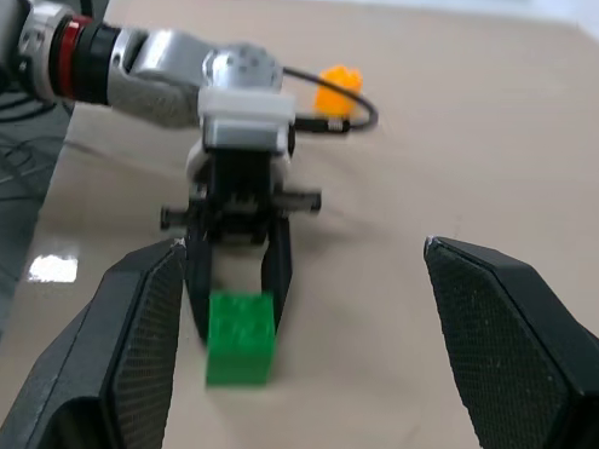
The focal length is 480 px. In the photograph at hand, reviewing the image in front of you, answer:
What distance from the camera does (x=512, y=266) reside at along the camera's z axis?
3.25 inches

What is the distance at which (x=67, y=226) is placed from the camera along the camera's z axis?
294mm

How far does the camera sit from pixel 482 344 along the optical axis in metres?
0.08

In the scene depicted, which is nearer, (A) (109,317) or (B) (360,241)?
(A) (109,317)

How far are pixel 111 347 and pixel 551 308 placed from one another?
0.06 metres

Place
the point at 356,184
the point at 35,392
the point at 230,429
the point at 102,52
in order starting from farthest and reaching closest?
the point at 356,184 > the point at 102,52 > the point at 230,429 > the point at 35,392

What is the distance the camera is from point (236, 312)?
0.22 meters

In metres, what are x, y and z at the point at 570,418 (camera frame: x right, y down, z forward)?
(0.034, 0.025, 0.064)

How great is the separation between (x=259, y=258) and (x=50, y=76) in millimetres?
179

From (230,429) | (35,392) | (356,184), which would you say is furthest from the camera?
(356,184)

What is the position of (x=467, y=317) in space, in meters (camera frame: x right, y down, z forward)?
(0.030, 0.017, 0.089)

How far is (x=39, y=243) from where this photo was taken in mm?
280

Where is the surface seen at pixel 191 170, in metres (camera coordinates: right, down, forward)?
(-0.066, -0.033, 0.287)

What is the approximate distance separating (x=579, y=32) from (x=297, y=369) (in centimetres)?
83.0

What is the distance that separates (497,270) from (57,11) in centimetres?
31.7

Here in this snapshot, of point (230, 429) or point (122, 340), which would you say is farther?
point (230, 429)

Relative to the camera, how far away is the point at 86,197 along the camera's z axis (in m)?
0.32

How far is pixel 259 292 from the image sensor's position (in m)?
0.28

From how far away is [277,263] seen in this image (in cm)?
27.3

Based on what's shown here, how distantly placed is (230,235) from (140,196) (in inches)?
3.24

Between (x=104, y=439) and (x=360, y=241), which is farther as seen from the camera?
(x=360, y=241)

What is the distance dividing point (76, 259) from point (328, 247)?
0.16m

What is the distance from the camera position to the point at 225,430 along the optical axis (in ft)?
0.71
